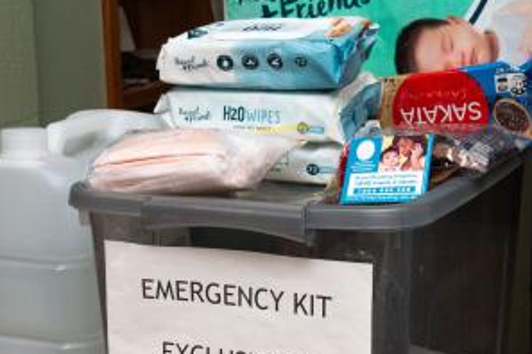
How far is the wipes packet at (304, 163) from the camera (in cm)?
132.5
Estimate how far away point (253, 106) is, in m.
1.35
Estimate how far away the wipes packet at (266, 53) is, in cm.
133.5
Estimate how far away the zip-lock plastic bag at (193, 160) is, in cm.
127.7
